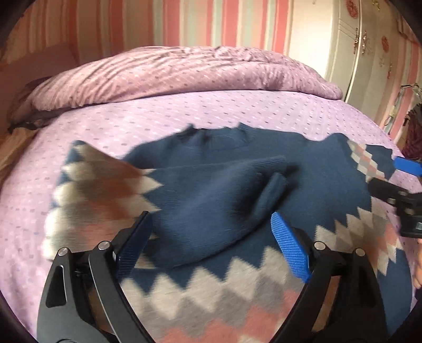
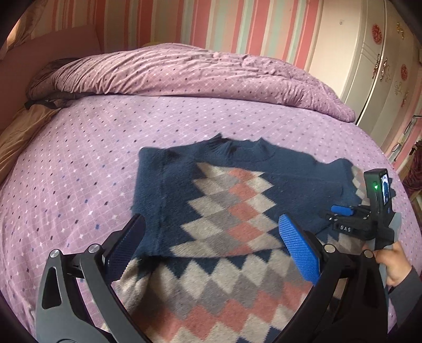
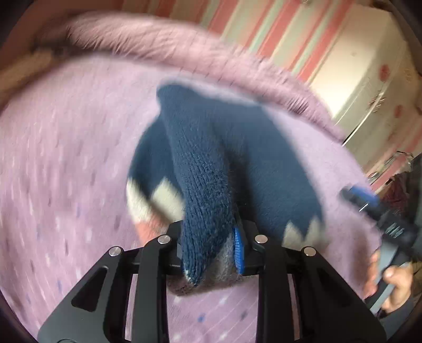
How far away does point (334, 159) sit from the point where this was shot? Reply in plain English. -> Point (334, 159) is at a depth of 0.608 m.
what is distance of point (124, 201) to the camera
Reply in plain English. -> The camera depth at point (124, 201) is 0.178 m.
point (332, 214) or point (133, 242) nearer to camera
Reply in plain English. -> The nearer to the camera, of point (332, 214) and point (133, 242), is point (133, 242).
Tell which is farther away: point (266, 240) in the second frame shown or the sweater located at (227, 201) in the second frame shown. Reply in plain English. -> Of point (266, 240) in the second frame shown and the sweater located at (227, 201) in the second frame shown, the one with the larger depth is the sweater located at (227, 201) in the second frame shown.
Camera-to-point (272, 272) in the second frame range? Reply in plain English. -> Point (272, 272) in the second frame lies at roughly 0.190 m from the camera.
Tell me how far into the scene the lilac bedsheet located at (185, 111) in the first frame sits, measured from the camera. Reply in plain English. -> The lilac bedsheet located at (185, 111) in the first frame is at a depth of 0.443 m.
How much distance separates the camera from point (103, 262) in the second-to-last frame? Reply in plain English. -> Seen from the camera, point (103, 262) in the second-to-last frame lies at a depth of 0.058 m.
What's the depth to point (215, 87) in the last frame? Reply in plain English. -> The depth of point (215, 87) in the last frame is 0.571 m.
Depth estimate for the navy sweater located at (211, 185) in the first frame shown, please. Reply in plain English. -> Along the camera's viewing axis, the navy sweater located at (211, 185) in the first frame shown is 0.228 m out.
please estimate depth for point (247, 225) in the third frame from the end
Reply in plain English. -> The camera sees point (247, 225) in the third frame from the end at a depth of 0.183 m.
